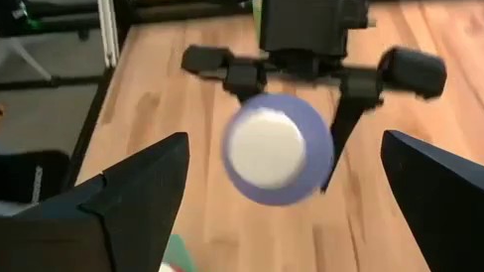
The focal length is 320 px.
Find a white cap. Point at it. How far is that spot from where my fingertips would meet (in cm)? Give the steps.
Where the fingertips would meet: pixel (294, 147), depth ≈ 10.9 cm
White cap: pixel (266, 143), depth ≈ 11.4 cm
Ahead = object depth - fingertip depth = 11.4 - 10.9 = 0.5 cm
Right of the fingertips ≈ -0.9 cm
Down from the fingertips ≈ 0.0 cm
Distance = √(ahead² + right² + down²) = √(0.5² + (-0.9)² + 0.0²) = 1.0 cm
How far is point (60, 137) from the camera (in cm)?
151.8
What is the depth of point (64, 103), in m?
1.65
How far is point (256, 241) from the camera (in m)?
0.38
